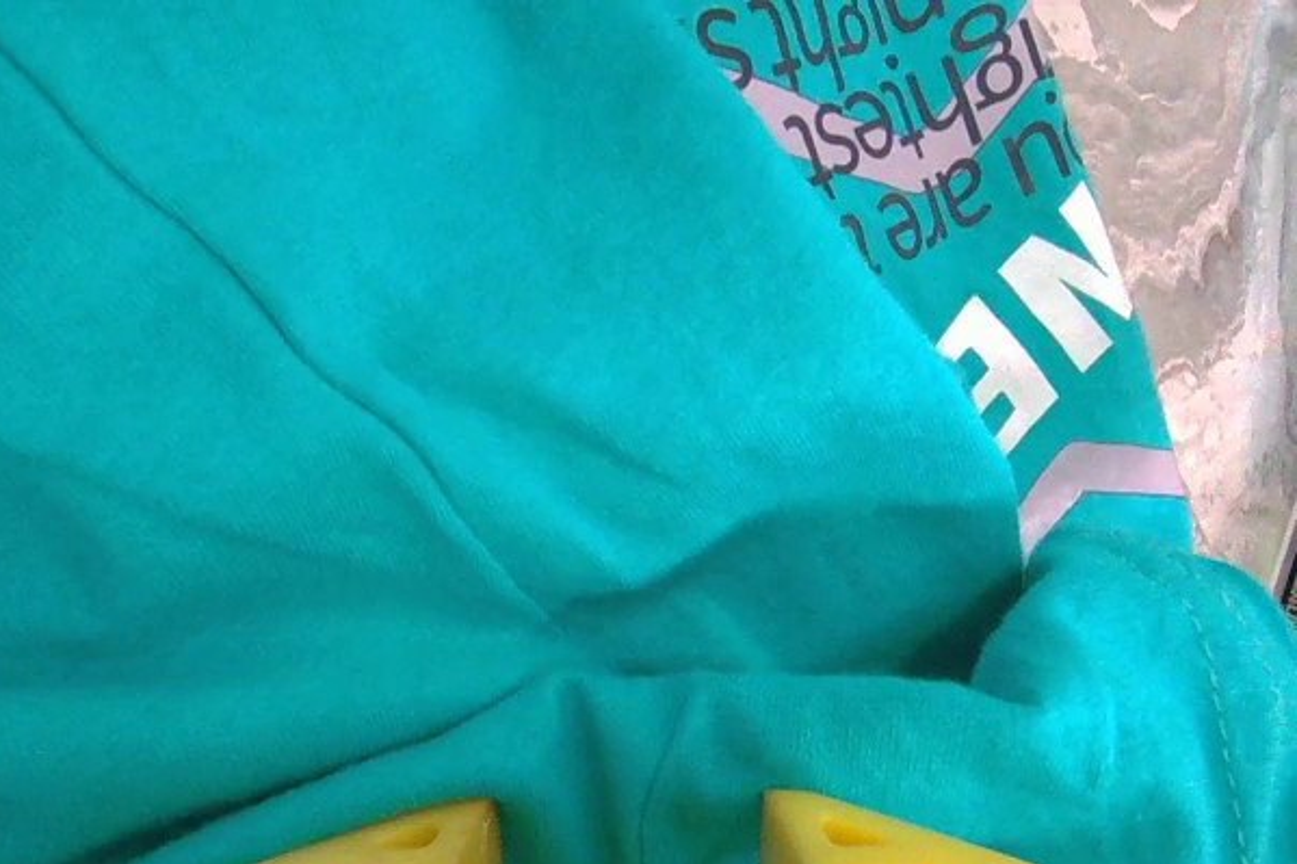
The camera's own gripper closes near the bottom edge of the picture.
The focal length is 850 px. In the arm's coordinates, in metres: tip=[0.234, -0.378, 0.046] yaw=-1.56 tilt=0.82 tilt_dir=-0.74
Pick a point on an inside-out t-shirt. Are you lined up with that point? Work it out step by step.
Inside-out t-shirt: at (453, 390)
Going straight down, the gripper lands at: (626, 840)
Offset right in the image ≈ -0.021 m
Offset up in the image ≈ 0.047 m
Image right, in the arm's axes = (cos(yaw), sin(yaw)) = (cos(-1.56), sin(-1.56)) = (0.011, -1.000)
Image up, in the arm's axes = (-sin(yaw), cos(yaw)) = (1.000, 0.011)
Move = offset right × image right + offset up × image up = -0.021 × (0.011, -1.000) + 0.047 × (1.000, 0.011) = (0.047, 0.022) m
Goal = tip + move = (0.234, -0.378) + (0.047, 0.022) = (0.281, -0.356) m
Distance to move = √(0.047² + 0.022²) = 0.052 m
Lined up (within 0.02 m)? 0.052 ≥ 0.02, so no
